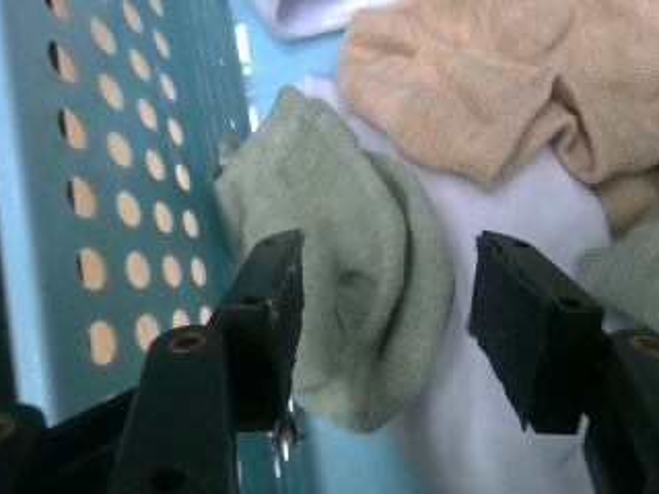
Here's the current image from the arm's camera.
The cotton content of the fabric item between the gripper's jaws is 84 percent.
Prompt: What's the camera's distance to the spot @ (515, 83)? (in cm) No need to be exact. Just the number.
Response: 13

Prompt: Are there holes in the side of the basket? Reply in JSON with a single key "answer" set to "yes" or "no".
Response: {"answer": "yes"}

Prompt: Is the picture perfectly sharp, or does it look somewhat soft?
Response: The picture looks somewhat soft, with some blur in places.

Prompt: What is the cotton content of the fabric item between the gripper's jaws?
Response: 84 percent

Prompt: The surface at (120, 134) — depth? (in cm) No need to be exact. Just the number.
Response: 11

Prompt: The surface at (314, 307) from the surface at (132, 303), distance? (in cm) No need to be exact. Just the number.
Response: 4

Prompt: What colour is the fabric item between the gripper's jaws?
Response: It is a muted sage green.

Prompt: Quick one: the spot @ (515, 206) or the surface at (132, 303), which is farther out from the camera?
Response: spot @ (515, 206)

